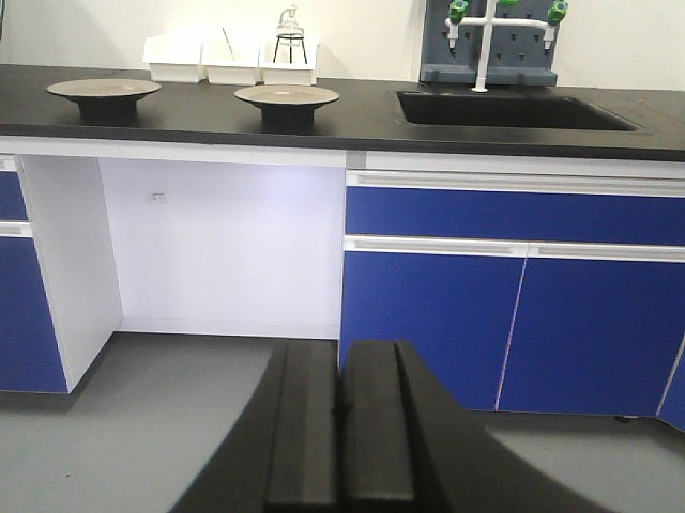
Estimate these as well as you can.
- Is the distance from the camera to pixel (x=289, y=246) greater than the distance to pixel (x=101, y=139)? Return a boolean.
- True
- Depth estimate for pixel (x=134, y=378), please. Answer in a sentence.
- It's roughly 1.51 meters from the lens.
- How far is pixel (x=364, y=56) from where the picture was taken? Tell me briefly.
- 1.68 meters.
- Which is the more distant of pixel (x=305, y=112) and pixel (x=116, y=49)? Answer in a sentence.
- That's pixel (x=116, y=49).
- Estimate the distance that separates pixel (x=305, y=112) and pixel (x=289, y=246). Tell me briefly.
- Approximately 0.50 meters.
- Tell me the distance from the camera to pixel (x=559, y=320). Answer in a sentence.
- I'd say 1.20 meters.
